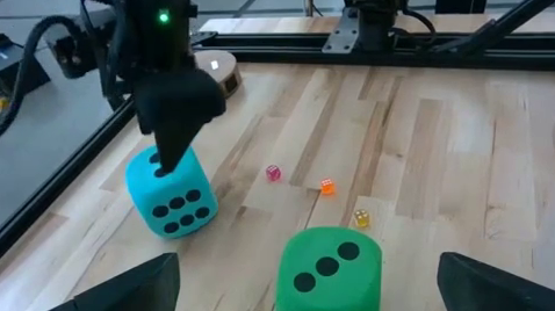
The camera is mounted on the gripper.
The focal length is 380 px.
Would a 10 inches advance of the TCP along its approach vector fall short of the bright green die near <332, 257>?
No
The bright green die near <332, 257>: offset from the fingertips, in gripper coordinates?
Right: 1.3 inches; down: 3.4 inches; forward: 6.4 inches
